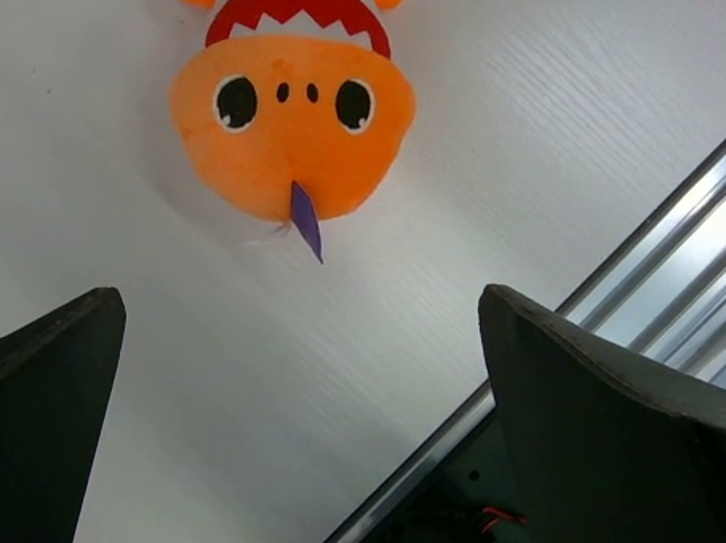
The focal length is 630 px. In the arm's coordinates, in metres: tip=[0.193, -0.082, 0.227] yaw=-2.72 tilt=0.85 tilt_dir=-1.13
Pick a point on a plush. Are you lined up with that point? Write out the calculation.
Plush: at (291, 103)
Where the gripper would land if lowered vertically: (309, 259)
Error right in the picture ≈ -0.007 m
Error up in the picture ≈ 0.068 m
Picture right, in the arm's axes = (cos(yaw), sin(yaw)) = (cos(-2.72), sin(-2.72)) = (-0.912, -0.409)
Picture up, in the arm's axes = (-sin(yaw), cos(yaw)) = (0.409, -0.912)
Move = error right × picture right + error up × picture up = -0.007 × (-0.912, -0.409) + 0.068 × (0.409, -0.912) = (0.034, -0.059) m
Goal = tip + move = (0.193, -0.082) + (0.034, -0.059) = (0.227, -0.141) m
Distance to move = √(0.034² + (-0.059)²) = 0.068 m
Lined up (within 0.02 m)? 0.068 ≥ 0.02, so no
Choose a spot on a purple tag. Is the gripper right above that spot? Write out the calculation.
Purple tag: at (303, 210)
Where the gripper would land if lowered vertically: (309, 259)
Error right in the picture ≈ -0.002 m
Error up in the picture ≈ 0.022 m
Picture right, in the arm's axes = (cos(yaw), sin(yaw)) = (cos(-2.72), sin(-2.72)) = (-0.912, -0.409)
Picture up, in the arm's axes = (-sin(yaw), cos(yaw)) = (0.409, -0.912)
Move = error right × picture right + error up × picture up = -0.002 × (-0.912, -0.409) + 0.022 × (0.409, -0.912) = (0.011, -0.019) m
Goal = tip + move = (0.193, -0.082) + (0.011, -0.019) = (0.204, -0.101) m
Distance to move = √(0.011² + (-0.019)²) = 0.022 m
Lined up (within 0.02 m)? 0.022 ≥ 0.02, so no
